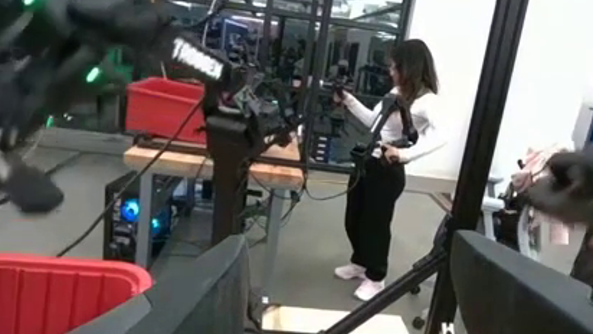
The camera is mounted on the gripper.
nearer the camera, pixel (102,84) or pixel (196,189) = pixel (102,84)
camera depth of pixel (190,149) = 2.2 metres
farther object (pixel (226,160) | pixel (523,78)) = pixel (523,78)
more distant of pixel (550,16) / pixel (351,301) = pixel (550,16)
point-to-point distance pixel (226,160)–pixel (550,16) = 4.8 metres
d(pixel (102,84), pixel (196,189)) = 2.9 metres
